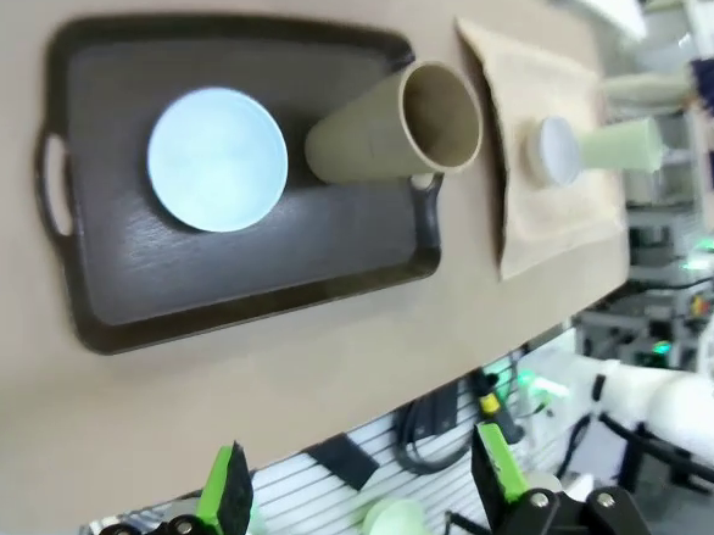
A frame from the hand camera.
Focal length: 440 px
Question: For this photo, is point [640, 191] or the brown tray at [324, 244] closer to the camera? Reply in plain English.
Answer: the brown tray at [324, 244]

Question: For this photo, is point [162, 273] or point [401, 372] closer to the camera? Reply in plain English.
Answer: point [162, 273]

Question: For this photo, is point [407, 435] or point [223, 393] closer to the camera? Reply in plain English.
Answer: point [223, 393]

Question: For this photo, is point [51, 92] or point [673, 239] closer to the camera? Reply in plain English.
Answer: point [51, 92]

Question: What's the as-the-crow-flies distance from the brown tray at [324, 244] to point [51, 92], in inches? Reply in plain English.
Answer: Approximately 12.4 inches.

